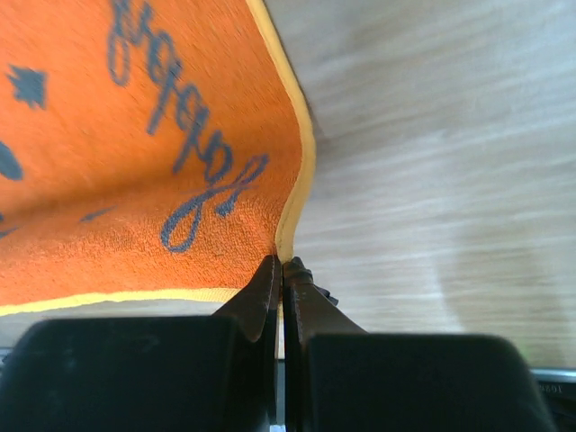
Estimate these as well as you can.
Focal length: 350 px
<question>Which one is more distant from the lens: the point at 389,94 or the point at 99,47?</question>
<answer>It's the point at 99,47.</answer>
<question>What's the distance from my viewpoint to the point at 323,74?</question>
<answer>It's roughly 0.164 meters from the lens.</answer>
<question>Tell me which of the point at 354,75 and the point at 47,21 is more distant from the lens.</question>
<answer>The point at 47,21 is the more distant one.</answer>
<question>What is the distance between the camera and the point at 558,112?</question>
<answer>I'd say 0.143 meters.</answer>
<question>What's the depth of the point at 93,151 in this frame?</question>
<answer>The depth is 0.231 meters.</answer>
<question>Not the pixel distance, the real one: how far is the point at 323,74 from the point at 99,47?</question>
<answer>About 0.123 meters.</answer>
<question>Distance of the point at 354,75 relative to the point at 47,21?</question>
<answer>They're about 0.167 meters apart.</answer>
